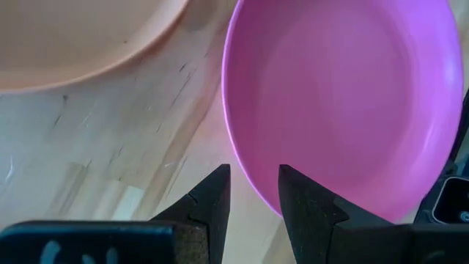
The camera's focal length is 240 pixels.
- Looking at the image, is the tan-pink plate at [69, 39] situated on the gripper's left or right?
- Left, no doubt.
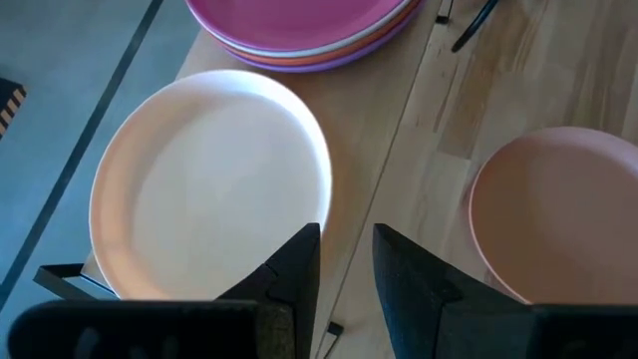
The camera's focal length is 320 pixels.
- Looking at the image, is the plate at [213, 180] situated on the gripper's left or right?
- Left, no doubt.
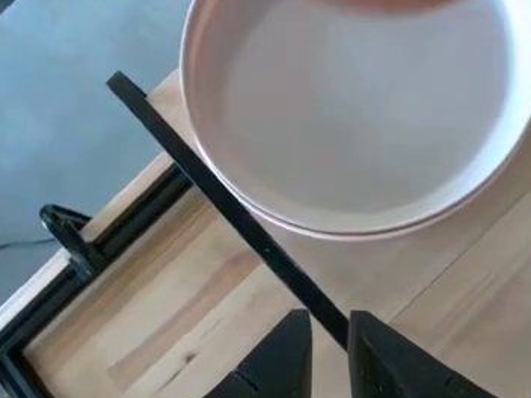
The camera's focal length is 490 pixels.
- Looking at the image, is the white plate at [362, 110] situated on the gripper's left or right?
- Right, no doubt.
